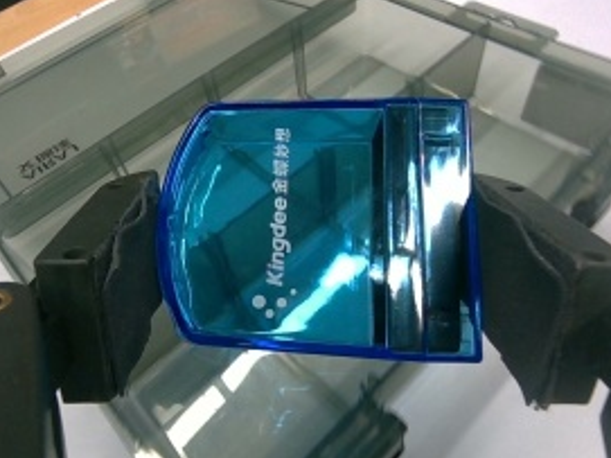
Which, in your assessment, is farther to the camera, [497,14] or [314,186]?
[497,14]

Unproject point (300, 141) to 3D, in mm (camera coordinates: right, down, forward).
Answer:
(-1, -19, 103)

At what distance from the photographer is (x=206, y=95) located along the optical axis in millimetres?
196

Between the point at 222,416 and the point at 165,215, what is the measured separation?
0.08 metres

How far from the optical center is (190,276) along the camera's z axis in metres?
0.10

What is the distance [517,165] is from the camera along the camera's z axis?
206 mm

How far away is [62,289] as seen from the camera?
0.240 feet

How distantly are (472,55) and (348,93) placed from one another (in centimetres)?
6.0

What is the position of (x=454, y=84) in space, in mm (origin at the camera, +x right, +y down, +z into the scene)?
(61, -59, 204)

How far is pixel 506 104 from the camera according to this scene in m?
0.22

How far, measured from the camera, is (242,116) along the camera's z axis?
106mm

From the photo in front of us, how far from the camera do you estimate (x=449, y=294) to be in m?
0.09

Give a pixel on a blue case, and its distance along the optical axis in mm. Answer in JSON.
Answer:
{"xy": [321, 229], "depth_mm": 99}

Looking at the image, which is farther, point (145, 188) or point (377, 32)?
point (377, 32)

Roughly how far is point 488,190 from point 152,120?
0.435ft

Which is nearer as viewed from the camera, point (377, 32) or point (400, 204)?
point (400, 204)

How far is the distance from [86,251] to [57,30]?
281mm

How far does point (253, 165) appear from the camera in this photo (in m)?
0.10
